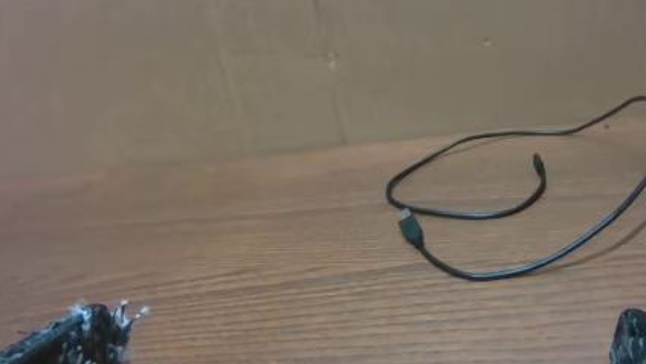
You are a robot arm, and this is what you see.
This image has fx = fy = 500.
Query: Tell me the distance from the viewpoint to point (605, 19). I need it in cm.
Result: 51
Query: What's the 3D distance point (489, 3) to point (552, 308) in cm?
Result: 36
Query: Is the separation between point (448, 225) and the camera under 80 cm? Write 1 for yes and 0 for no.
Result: 1
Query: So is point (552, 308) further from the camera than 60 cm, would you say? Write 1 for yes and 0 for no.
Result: 0
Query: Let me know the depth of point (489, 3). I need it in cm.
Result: 54
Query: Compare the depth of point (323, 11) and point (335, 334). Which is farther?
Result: point (323, 11)
